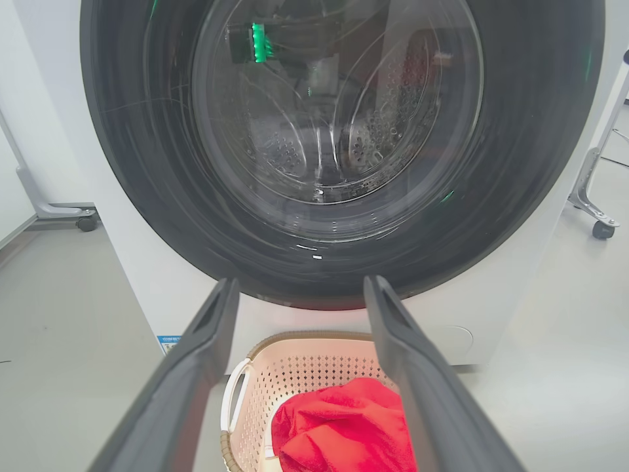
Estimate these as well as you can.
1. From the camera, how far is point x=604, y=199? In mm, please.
1228mm.
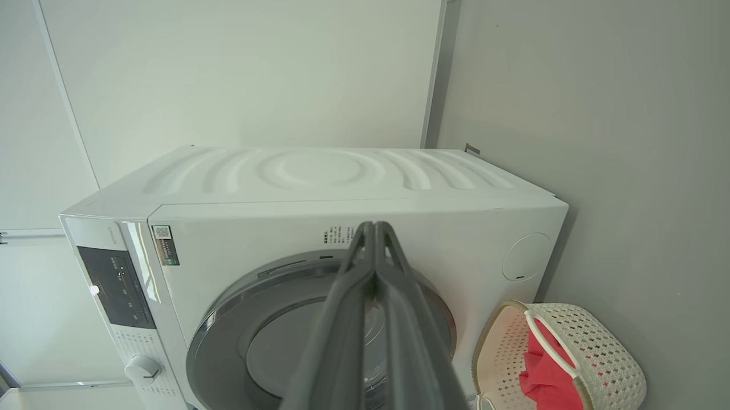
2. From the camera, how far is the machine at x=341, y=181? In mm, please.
524mm.
